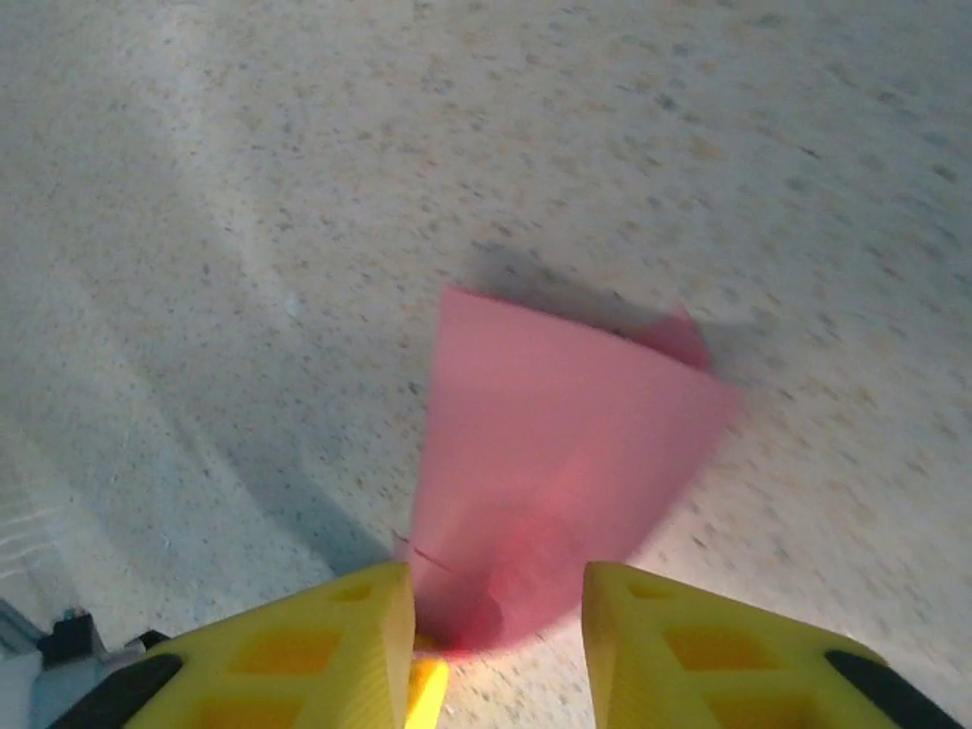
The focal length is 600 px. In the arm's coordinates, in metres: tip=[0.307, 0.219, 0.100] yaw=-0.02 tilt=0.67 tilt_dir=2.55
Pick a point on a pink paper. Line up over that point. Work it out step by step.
Pink paper: at (568, 433)
Spot straight below the gripper: (673, 461)
Error right in the image ≈ -0.032 m
Error up in the image ≈ 0.004 m
Image right, in the arm's axes = (cos(yaw), sin(yaw)) = (cos(-0.02), sin(-0.02)) = (1.000, -0.020)
Image up, in the arm's axes = (-sin(yaw), cos(yaw)) = (0.020, 1.000)
Move = error right × image right + error up × image up = -0.032 × (1.000, -0.020) + 0.004 × (0.020, 1.000) = (-0.032, 0.005) m
New position = tip + move = (0.307, 0.219) + (-0.032, 0.005) = (0.275, 0.224) m
Distance to move = √((-0.032)² + 0.005²) = 0.032 m
Lined up before the move (within 0.02 m)? 0.032 ≥ 0.02, so no
